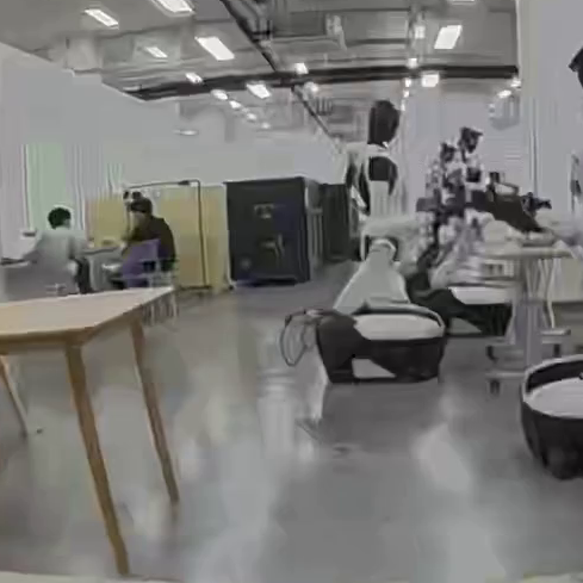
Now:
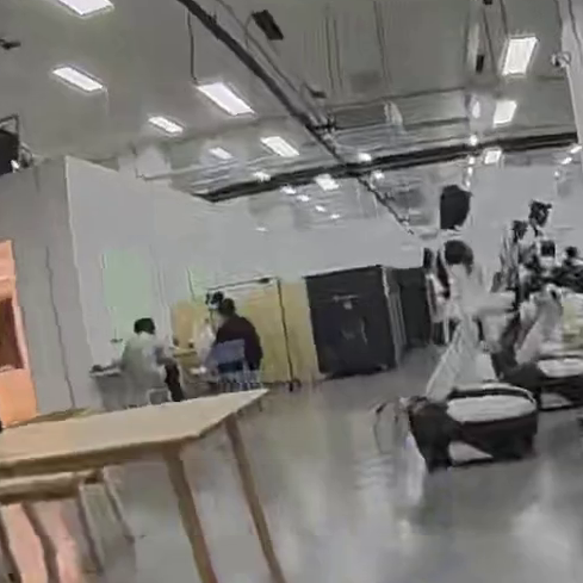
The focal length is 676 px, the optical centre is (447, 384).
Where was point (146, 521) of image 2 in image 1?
[43, 418]
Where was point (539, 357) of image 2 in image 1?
[453, 282]
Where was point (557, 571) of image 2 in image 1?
[449, 493]
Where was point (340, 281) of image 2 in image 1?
[261, 191]
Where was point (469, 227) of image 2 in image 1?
[396, 144]
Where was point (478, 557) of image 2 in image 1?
[373, 473]
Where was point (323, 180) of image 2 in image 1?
[256, 87]
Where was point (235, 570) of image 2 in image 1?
[128, 472]
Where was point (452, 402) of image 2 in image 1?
[361, 318]
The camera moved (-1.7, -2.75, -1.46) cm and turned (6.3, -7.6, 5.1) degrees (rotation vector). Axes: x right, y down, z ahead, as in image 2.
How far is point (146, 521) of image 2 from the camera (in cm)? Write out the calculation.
In image 1: (43, 418)
Lens distortion: too large to triangulate
Depth ≈ 356.9 cm
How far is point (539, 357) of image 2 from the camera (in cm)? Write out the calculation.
In image 1: (453, 282)
Lens distortion: small
Without the rotation = (453, 282) rotated by (-6.3, 7.6, -5.1) degrees = (537, 352)
Disparity in y = 352 − 357 = -5 px, too small to triangulate
Depth ≈ 488.6 cm
